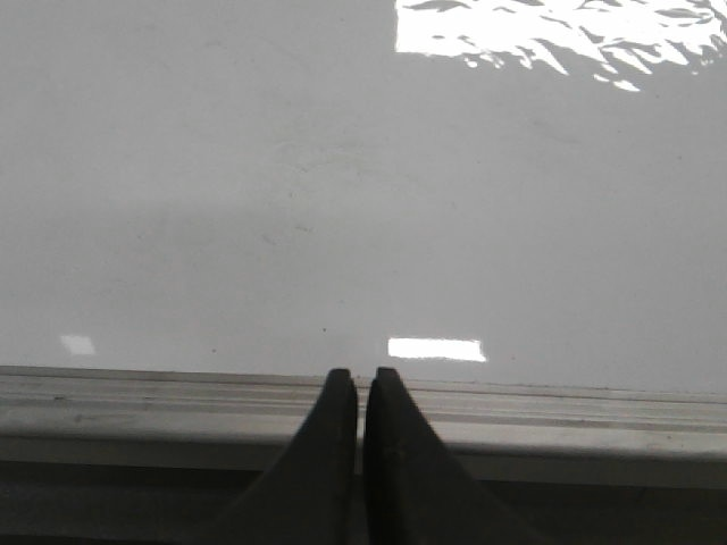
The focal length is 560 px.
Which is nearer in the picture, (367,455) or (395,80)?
(367,455)

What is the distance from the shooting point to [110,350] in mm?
179

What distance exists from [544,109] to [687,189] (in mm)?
52

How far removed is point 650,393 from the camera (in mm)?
178

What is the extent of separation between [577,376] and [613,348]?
15mm

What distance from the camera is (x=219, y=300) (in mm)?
180

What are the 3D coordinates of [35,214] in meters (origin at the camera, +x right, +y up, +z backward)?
(-0.106, 0.012, -0.182)

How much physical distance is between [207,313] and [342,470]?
113 millimetres

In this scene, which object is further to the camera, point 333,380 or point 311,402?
point 311,402

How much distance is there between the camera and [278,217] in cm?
18.2

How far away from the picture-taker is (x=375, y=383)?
0.345ft

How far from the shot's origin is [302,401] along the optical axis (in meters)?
0.176

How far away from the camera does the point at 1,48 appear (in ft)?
0.611

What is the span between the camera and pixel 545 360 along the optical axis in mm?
179

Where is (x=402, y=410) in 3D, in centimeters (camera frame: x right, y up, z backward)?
(0.6, -2.7, -9.4)

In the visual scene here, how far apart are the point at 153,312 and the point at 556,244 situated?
0.430 feet

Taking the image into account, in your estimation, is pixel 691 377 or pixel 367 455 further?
pixel 691 377

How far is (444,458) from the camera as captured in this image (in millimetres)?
81

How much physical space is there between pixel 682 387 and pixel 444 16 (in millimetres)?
142

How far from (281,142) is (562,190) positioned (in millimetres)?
93

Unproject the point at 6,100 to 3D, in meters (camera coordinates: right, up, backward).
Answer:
(-0.117, 0.049, -0.185)
